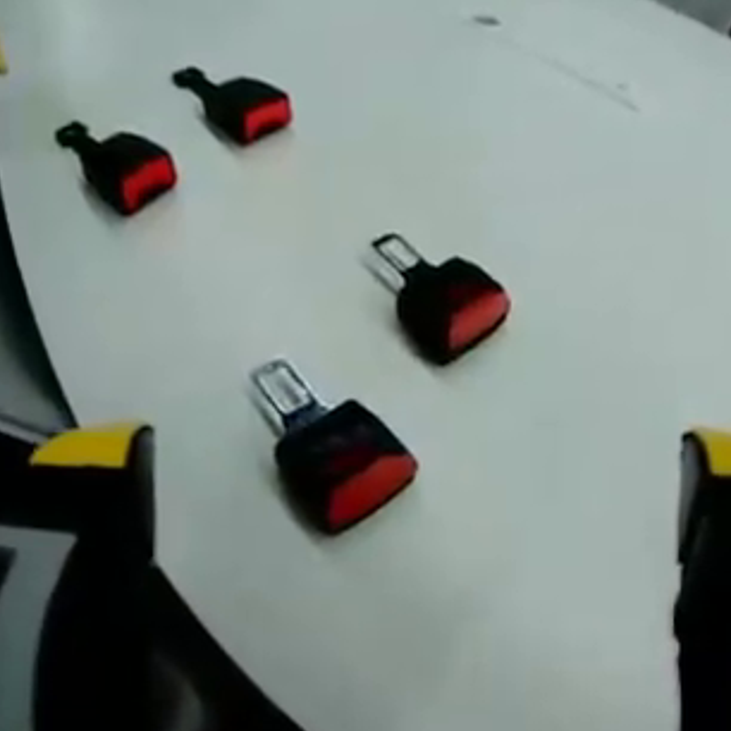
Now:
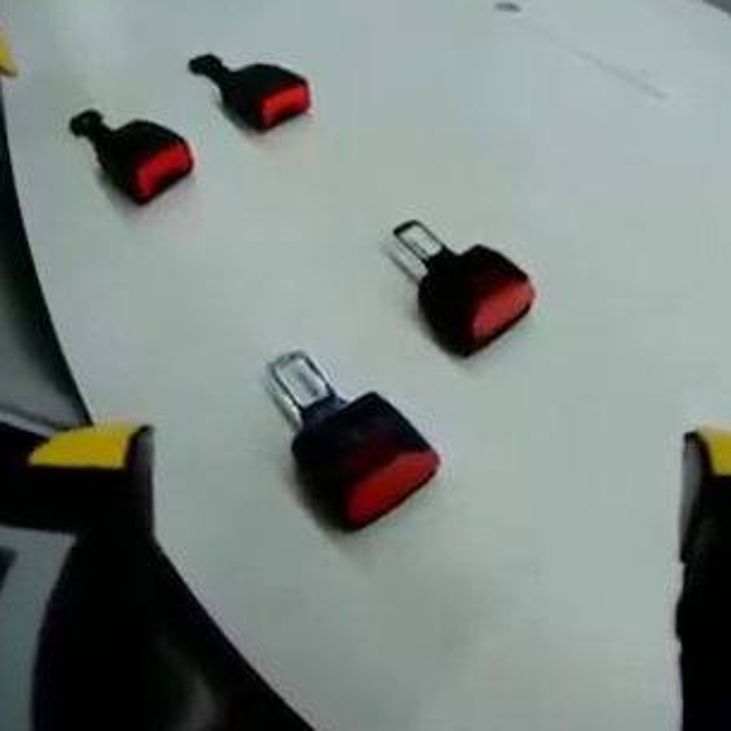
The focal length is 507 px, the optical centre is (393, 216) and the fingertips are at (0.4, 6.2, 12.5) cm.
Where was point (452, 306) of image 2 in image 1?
[429, 317]
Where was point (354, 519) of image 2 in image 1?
[335, 523]
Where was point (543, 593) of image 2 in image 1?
[522, 595]
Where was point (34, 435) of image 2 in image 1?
[22, 442]
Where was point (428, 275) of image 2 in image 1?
[406, 287]
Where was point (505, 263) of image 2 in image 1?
[481, 275]
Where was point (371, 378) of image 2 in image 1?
[351, 386]
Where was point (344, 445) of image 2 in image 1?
[325, 451]
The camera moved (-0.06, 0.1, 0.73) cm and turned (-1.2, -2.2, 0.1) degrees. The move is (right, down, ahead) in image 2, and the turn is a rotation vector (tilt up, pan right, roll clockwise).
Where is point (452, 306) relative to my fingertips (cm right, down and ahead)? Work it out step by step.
In image 1: (429, 317)
Lens distortion: small
Corrected for the turn = (429, 317) rotated by (1.2, 2.2, -0.1) degrees = (449, 306)
Disparity in x = 449 - 452 = -3 px, too small to triangulate
Estimated depth ≈ 25.2 cm
Right of the camera = (x - centre x) × depth / focal length = (452 - 393) × 25.2 / 507 = 2.9 cm
Down from the camera = (y - centre y) × depth / focal length = (306 - 216) × 25.2 / 507 = 4.5 cm
From the fingertips = (right, down, depth) - fingertips = (2.9, 4.5, 25.2) - (0.4, 6.2, 12.5) = (2.5, -1.7, 12.7) cm
Between the fingers? no
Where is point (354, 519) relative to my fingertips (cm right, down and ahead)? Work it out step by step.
In image 1: (335, 523)
Lens distortion: too large to triangulate
Estimated depth ≈ 17.7 cm
Right of the camera ≈ -1.6 cm
Down from the camera ≈ 12.2 cm
From the fingertips = (right, down, depth) - fingertips = (-1.6, 12.2, 17.7) - (0.4, 6.2, 12.5) = (-2.0, 6.0, 5.2) cm
Between the fingers? no
